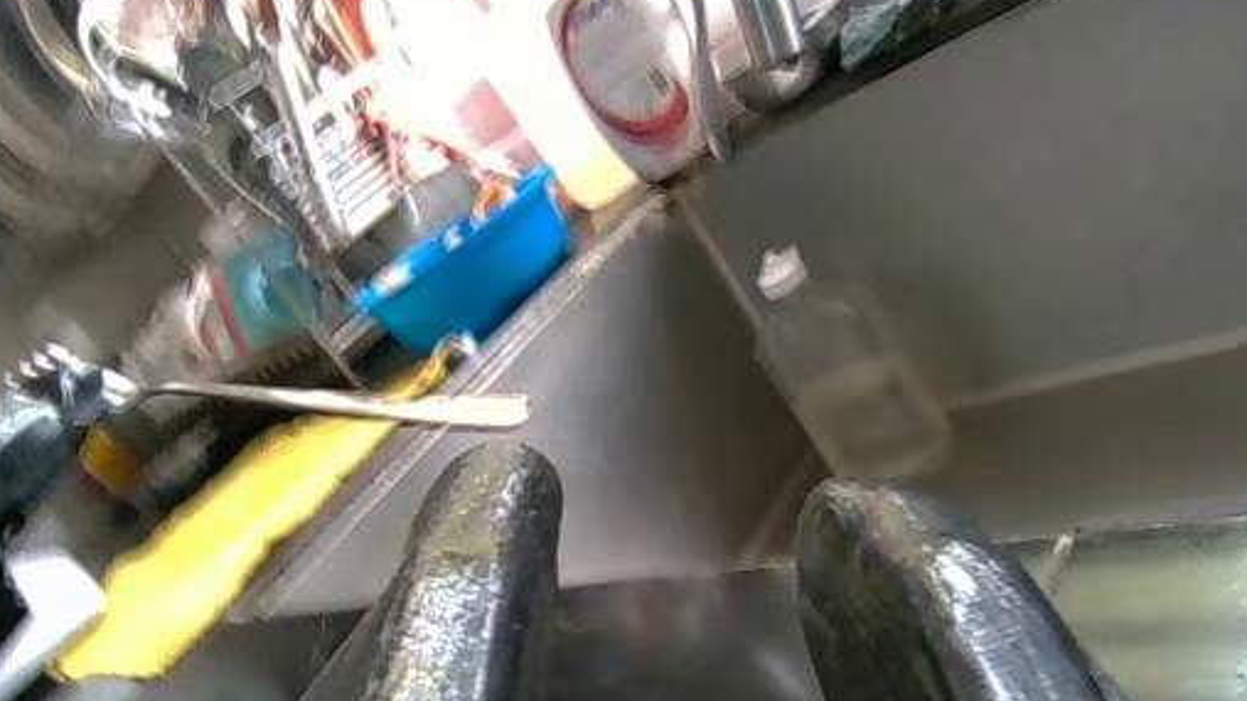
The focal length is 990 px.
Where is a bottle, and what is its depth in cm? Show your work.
Position in the image: (857, 392)
Edges: (769, 251), (909, 474)
Apparent size = √((909 − 769)² + (474 − 251)²) = 263 px
Actual size ≈ 16.2 cm
Distance from the camera = focal length × actual size ÷ apparent size = 990 × 16.2 ÷ 263 = 61.0 cm
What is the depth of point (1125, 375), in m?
0.565
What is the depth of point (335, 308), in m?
0.765
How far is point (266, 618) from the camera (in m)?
0.427
